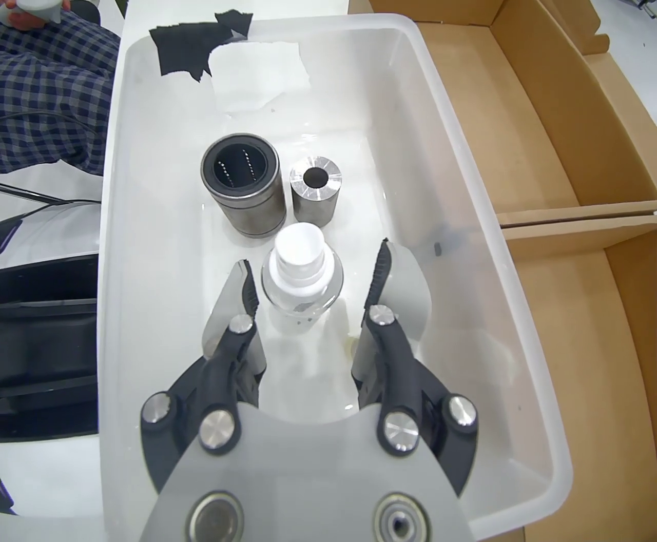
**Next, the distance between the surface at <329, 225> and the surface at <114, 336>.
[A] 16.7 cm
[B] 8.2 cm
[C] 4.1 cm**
A

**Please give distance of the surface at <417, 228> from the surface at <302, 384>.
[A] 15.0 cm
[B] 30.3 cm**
A

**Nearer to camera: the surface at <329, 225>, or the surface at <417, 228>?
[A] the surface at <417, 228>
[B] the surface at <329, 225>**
A

